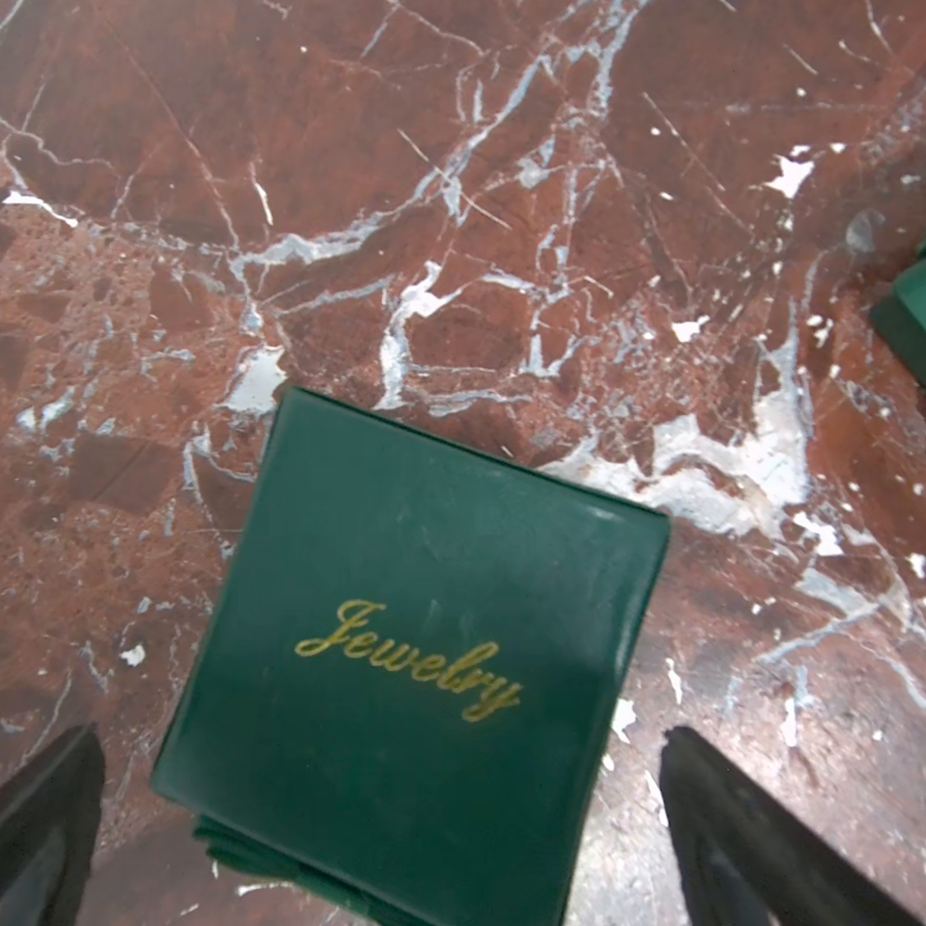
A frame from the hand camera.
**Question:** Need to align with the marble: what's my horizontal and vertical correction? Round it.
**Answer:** left 12 centimeters and up 7 centimeters

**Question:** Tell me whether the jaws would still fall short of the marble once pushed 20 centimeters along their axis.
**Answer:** no

